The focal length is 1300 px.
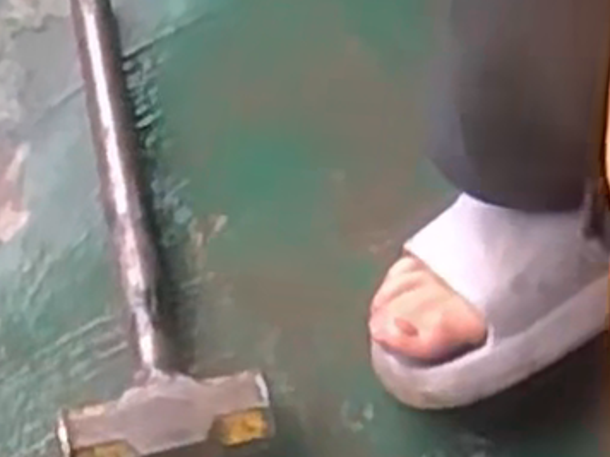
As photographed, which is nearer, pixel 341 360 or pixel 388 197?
pixel 341 360

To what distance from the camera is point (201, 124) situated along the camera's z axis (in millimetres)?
851

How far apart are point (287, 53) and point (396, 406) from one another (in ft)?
0.91

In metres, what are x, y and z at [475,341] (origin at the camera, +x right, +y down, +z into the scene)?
(0.090, 0.060, 0.685)

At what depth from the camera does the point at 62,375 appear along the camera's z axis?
29.54 inches

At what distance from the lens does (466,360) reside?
683mm

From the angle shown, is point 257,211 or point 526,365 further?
point 257,211

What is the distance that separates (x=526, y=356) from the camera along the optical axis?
688 mm

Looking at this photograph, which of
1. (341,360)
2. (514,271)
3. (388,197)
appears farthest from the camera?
(388,197)

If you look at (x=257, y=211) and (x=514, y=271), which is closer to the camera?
(x=514, y=271)

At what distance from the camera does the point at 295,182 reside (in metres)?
0.84

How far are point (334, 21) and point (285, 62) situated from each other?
50 millimetres

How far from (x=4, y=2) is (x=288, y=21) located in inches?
7.65

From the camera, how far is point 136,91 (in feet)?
2.82

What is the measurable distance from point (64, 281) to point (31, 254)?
0.090 ft

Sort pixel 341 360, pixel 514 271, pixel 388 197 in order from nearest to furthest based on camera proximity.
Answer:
pixel 514 271, pixel 341 360, pixel 388 197

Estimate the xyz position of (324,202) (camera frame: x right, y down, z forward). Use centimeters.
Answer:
(1.3, -1.6, 82.6)

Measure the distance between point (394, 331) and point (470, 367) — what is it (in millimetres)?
44

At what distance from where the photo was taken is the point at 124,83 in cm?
85.1

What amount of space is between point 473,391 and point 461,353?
2.1 centimetres

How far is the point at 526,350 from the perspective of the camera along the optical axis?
2.259 ft

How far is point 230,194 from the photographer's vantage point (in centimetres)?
82.7

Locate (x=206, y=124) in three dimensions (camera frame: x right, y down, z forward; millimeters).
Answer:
(-65, -69, 851)
